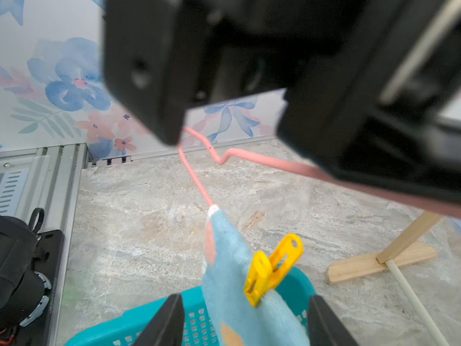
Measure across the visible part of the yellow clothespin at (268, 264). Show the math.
True size ~ 2.0 cm
Opposite edges: (255, 253), (283, 278)
Apparent size = sqrt((283 - 255)**2 + (278 - 253)**2) = 38 px
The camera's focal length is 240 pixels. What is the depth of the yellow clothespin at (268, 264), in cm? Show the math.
Distance from the camera = focal length * true size / apparent size = 240 * 2.0 / 38 = 12.6 cm
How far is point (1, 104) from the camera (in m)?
0.43
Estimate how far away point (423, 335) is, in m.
0.35
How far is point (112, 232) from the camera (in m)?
0.41
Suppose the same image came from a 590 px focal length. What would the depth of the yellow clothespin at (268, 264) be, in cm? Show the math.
Distance from the camera = focal length * true size / apparent size = 590 * 2.0 / 38 = 31.1 cm
